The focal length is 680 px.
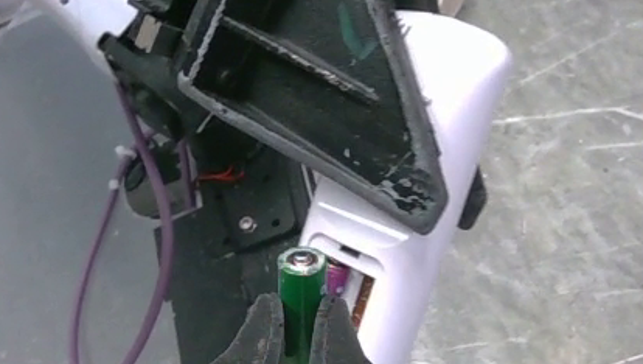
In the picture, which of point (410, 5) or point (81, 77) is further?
point (81, 77)

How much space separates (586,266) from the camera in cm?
41.9

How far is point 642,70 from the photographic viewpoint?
1.546 ft

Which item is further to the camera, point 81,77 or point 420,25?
point 81,77

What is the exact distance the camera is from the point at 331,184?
7.87 inches

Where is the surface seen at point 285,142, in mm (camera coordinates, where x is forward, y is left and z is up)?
(189, 10, 11)

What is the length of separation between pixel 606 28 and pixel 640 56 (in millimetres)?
35

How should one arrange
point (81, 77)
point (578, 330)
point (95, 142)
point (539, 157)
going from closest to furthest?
point (578, 330) < point (539, 157) < point (95, 142) < point (81, 77)

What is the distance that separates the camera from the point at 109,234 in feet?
1.794

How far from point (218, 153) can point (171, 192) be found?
0.056 m

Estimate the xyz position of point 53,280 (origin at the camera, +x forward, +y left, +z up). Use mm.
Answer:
(543, 217, -80)

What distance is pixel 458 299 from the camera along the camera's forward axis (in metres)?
0.434

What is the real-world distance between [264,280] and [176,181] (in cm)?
11.9

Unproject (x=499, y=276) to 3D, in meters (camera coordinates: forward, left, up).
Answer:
(0.433, -0.116, -0.061)

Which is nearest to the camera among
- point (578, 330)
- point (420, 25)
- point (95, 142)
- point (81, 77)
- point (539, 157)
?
point (420, 25)

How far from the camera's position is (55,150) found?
2.017 feet

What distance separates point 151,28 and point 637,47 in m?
0.401

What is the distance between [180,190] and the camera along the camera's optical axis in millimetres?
537

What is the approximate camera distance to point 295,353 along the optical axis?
10.4 cm

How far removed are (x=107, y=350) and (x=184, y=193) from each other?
0.132 meters

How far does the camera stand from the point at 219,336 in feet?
1.540

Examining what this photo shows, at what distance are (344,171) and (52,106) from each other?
20.94 inches

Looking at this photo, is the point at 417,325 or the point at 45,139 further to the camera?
the point at 45,139
